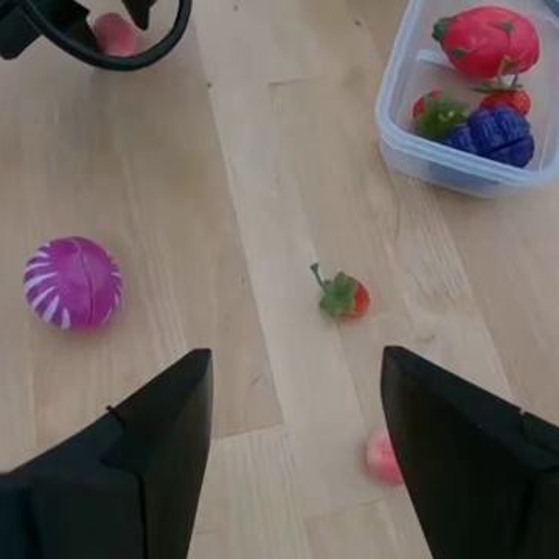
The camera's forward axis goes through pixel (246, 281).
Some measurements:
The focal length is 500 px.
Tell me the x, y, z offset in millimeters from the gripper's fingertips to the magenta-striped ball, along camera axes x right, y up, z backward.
(-109, 25, -169)
